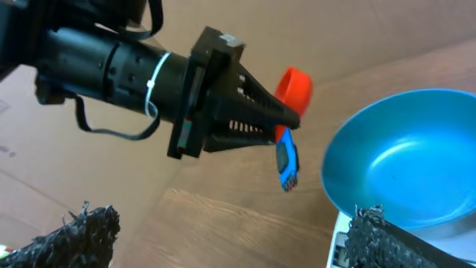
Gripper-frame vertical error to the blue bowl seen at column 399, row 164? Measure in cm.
8.7 cm down
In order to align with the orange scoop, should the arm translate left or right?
right
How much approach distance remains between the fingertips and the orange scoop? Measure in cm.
15.2 cm
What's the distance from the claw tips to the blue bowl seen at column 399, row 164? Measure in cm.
28.4 cm
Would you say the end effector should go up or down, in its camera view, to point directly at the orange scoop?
up
